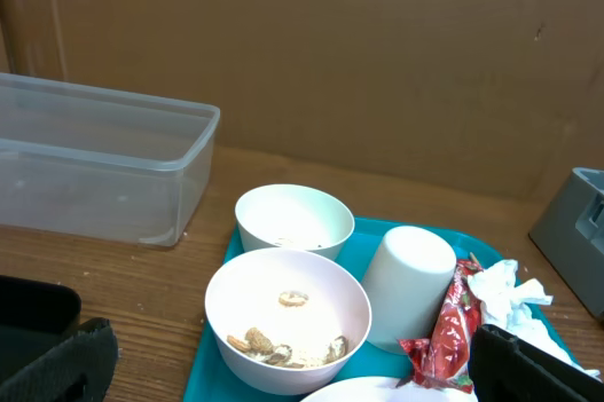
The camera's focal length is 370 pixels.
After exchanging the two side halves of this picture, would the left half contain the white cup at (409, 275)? Yes
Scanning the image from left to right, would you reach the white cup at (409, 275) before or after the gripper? After
